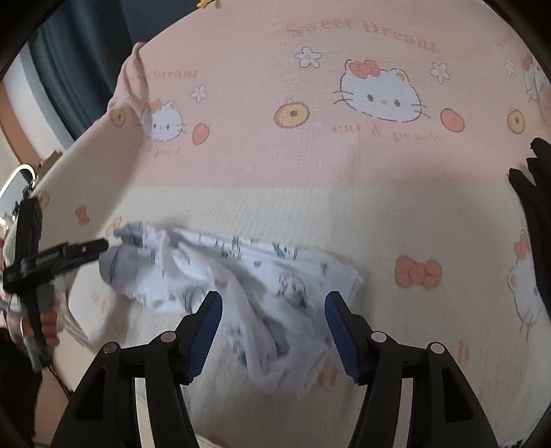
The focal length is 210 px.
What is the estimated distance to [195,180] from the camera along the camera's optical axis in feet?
1.442

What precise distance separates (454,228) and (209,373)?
36.1 cm

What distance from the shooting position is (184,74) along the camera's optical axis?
0.444 meters

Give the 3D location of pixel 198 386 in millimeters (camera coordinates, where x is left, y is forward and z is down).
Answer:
(92, 191, 184)

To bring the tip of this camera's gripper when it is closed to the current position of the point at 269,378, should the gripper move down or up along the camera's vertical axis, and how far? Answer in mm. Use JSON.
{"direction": "down", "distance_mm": 111}

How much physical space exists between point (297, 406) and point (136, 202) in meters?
0.573

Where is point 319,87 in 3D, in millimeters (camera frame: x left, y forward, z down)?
(-93, 351, -301)

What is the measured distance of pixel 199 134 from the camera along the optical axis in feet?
1.665

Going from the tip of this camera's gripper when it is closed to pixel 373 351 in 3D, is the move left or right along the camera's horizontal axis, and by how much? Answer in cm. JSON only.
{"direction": "right", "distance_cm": 3.6}

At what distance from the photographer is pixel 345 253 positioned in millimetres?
240

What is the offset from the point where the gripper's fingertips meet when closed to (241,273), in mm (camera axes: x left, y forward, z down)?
(41, 118, 11)

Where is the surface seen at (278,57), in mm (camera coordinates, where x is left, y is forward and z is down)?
(-9, 348, -393)

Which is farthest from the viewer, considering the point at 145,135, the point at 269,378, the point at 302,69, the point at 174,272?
the point at 145,135

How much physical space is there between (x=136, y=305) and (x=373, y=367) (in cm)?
35.9

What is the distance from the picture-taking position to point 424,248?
0.208 m

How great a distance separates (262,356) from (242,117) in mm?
480

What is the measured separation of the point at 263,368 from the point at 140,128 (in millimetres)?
709

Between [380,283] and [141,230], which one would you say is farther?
[141,230]

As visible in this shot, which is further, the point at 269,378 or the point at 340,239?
the point at 340,239

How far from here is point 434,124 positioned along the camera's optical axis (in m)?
0.289

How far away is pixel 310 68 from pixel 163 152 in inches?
18.66

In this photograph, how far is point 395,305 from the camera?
18.5 cm

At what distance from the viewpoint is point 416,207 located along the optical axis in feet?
0.797

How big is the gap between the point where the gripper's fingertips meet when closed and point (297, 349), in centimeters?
9.9

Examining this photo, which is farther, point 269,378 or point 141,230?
point 141,230

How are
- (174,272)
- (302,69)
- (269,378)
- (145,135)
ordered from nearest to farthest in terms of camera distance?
1. (269,378)
2. (174,272)
3. (302,69)
4. (145,135)

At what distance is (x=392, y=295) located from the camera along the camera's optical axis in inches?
7.56
